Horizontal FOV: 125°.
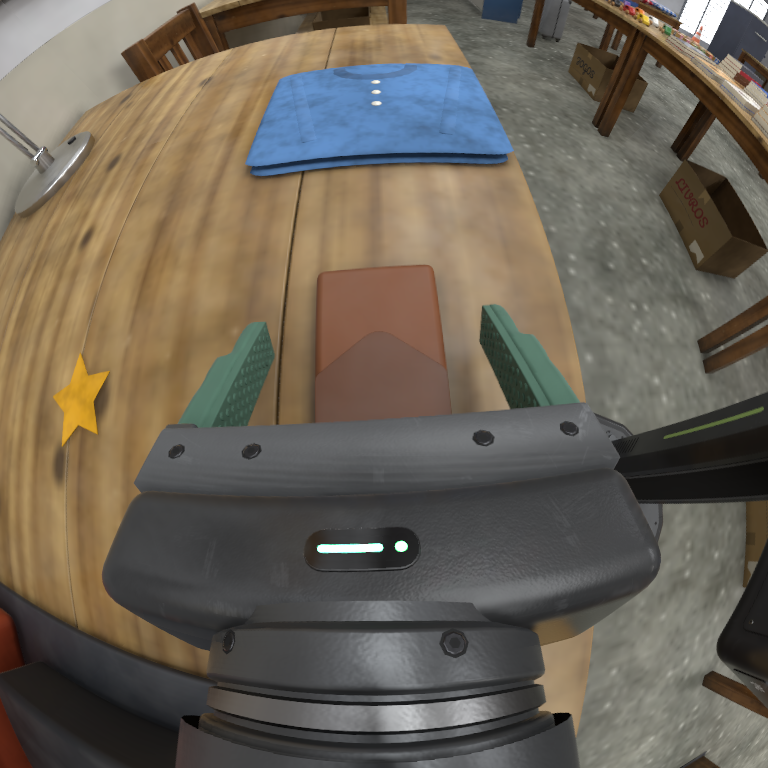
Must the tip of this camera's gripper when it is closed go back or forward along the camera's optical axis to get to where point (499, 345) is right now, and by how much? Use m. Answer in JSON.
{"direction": "back", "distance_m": 0.030}

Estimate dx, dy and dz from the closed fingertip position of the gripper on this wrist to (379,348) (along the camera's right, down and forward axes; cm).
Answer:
(0.2, 0.7, 2.0)

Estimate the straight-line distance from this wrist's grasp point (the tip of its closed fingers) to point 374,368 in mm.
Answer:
24

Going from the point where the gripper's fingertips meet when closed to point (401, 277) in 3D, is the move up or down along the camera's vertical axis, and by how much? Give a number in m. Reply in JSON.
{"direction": "up", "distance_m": 0.035}

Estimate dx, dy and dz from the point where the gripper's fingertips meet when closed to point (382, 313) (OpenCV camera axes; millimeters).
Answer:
(4, -13, 26)

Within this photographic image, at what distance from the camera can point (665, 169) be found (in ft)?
4.552

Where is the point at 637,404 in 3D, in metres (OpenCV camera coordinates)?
(0.896, 0.072, 1.020)

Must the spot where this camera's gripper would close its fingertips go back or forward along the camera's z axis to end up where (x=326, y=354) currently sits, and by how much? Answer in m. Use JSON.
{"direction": "forward", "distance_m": 0.021}

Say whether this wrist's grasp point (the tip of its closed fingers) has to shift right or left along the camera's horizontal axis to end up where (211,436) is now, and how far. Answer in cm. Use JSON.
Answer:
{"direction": "left", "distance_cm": 3.7}

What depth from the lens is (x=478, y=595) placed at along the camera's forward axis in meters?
0.045

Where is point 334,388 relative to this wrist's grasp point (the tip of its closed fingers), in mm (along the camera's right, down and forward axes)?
(-21, 27, 15)

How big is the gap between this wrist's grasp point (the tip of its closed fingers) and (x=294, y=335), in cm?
6.1

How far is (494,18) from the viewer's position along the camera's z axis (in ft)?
6.843

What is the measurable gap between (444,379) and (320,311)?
77 millimetres

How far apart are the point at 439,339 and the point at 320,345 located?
63 mm

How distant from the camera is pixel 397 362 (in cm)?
17.9

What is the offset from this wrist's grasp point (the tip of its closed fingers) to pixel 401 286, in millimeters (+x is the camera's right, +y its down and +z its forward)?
(14, -30, 31)

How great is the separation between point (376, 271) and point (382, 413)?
3.26 inches

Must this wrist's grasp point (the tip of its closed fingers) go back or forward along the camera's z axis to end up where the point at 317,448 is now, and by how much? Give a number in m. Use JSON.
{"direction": "back", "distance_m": 0.089}

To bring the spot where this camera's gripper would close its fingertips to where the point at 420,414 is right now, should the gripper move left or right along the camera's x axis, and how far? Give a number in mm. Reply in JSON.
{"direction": "right", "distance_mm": 22}
